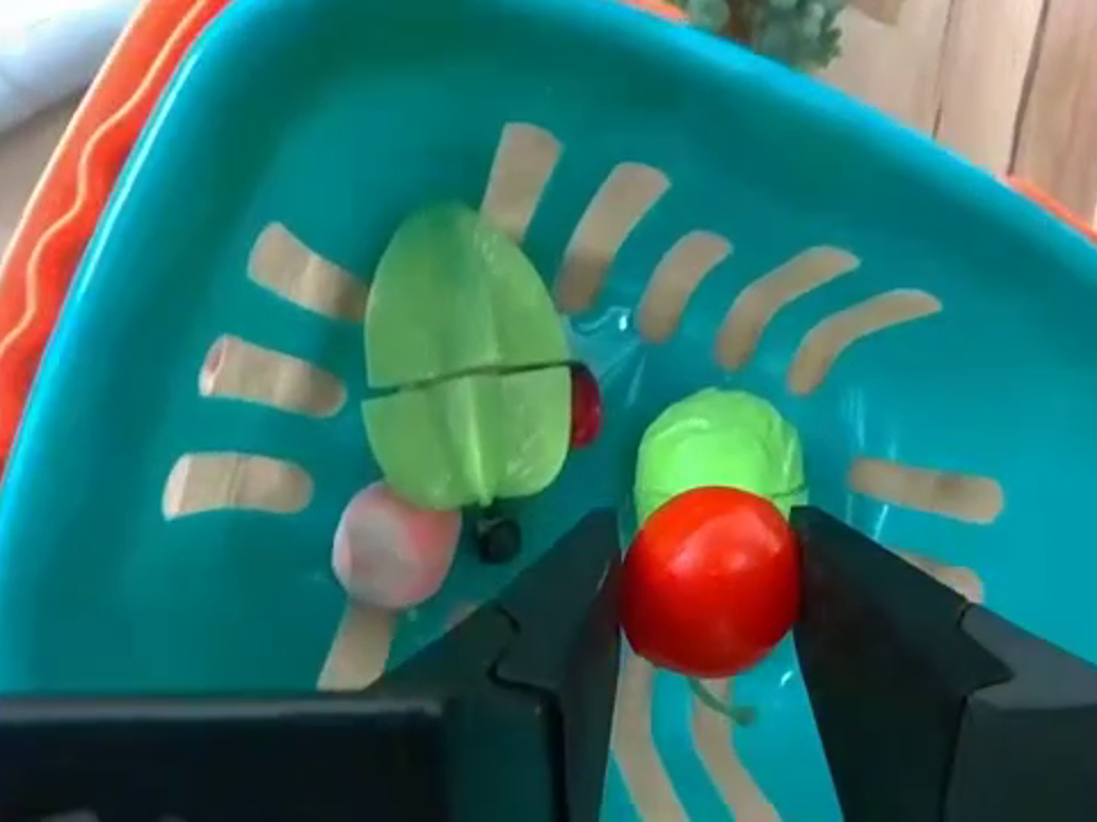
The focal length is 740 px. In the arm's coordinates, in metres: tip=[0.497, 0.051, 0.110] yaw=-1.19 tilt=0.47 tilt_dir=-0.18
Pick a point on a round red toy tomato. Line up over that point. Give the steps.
Round red toy tomato: at (709, 578)
Going straight down, the gripper lands at: (717, 546)
Offset right in the image ≈ -0.007 m
Offset up in the image ≈ -0.002 m
Image right, in the arm's axes = (cos(yaw), sin(yaw)) = (cos(-1.19), sin(-1.19)) = (0.372, -0.928)
Image up, in the arm's axes = (-sin(yaw), cos(yaw)) = (0.928, 0.372)
Move = offset right × image right + offset up × image up = -0.007 × (0.372, -0.928) + (-0.002) × (0.928, 0.372) = (-0.004, 0.006) m
Goal = tip + move = (0.497, 0.051) + (-0.004, 0.006) = (0.493, 0.057) m
Distance to move = √((-0.004)² + 0.006²) = 0.007 m
Already lined up (within 0.02 m)? 0.007 < 0.02, so yes
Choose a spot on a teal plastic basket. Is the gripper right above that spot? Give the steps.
Teal plastic basket: at (1011, 297)
Going straight down, the gripper lands at: (717, 546)
Offset right in the image ≈ 0.090 m
Offset up in the image ≈ 0.050 m
Image right, in the arm's axes = (cos(yaw), sin(yaw)) = (cos(-1.19), sin(-1.19)) = (0.372, -0.928)
Image up, in the arm's axes = (-sin(yaw), cos(yaw)) = (0.928, 0.372)
Move = offset right × image right + offset up × image up = 0.090 × (0.372, -0.928) + 0.050 × (0.928, 0.372) = (0.080, -0.065) m
Goal = tip + move = (0.497, 0.051) + (0.080, -0.065) = (0.577, -0.014) m
Distance to move = √(0.080² + (-0.065)²) = 0.103 m
Lined up (within 0.02 m)? 0.103 ≥ 0.02, so no
